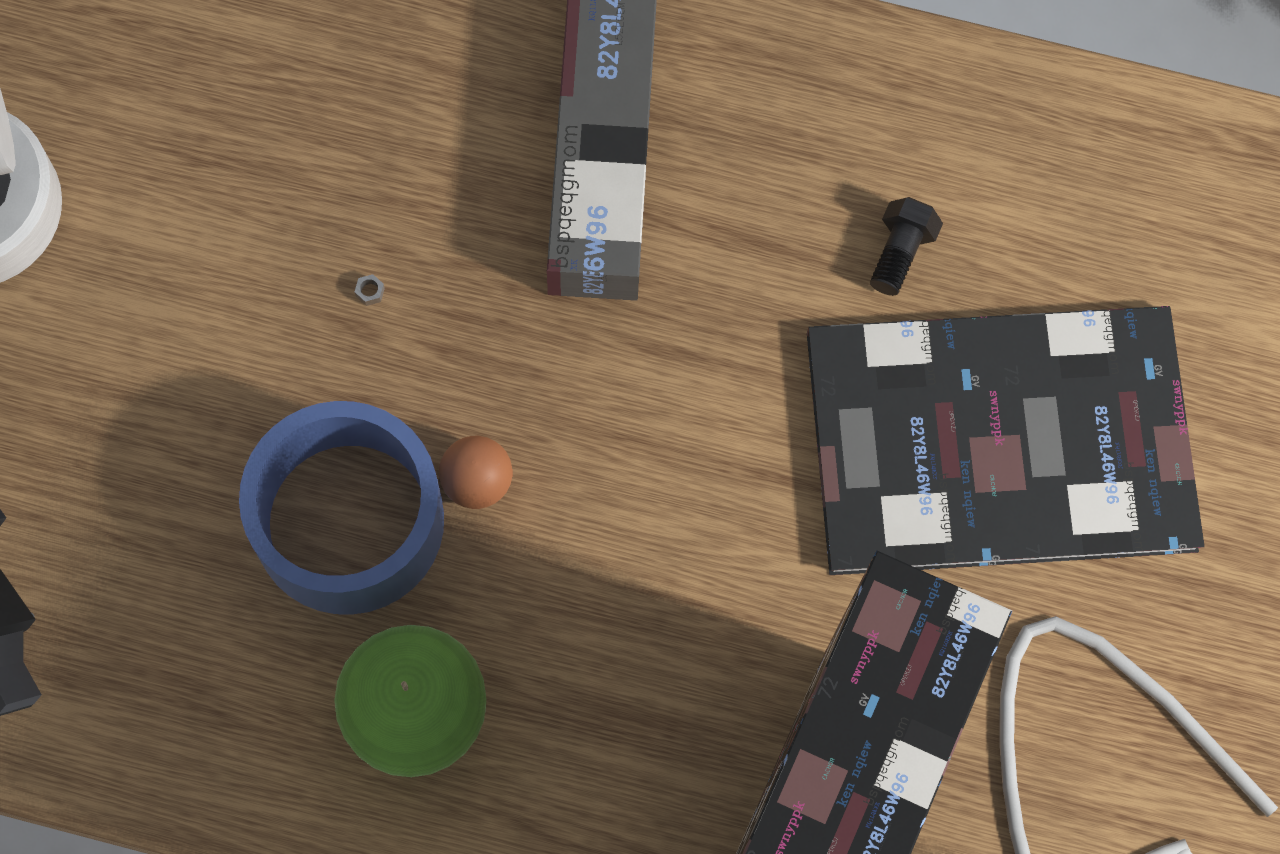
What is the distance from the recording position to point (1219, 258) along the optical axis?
1160 millimetres

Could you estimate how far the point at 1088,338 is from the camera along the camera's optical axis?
1134 millimetres

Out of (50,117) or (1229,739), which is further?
(50,117)

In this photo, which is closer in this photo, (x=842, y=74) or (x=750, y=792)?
(x=750, y=792)

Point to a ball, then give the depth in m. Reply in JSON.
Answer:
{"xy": [475, 472], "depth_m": 1.084}

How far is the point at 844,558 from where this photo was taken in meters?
1.10

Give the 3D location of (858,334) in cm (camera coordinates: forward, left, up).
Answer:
(113.2, -10.7, 4.5)

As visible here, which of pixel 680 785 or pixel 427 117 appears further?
pixel 427 117

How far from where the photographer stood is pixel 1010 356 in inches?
44.51

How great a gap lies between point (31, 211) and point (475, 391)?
23.1 centimetres

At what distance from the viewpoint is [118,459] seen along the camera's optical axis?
44.00 inches

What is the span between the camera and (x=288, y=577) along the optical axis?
1054mm

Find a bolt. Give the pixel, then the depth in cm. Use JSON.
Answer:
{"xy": [903, 241], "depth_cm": 113.7}

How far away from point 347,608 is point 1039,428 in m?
0.34

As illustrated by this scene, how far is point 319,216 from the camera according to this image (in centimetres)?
115.6

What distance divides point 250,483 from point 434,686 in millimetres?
132

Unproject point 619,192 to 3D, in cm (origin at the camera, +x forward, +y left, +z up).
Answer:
(112.5, 1.0, 11.4)

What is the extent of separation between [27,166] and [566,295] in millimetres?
270

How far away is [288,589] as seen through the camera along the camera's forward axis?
1080 mm
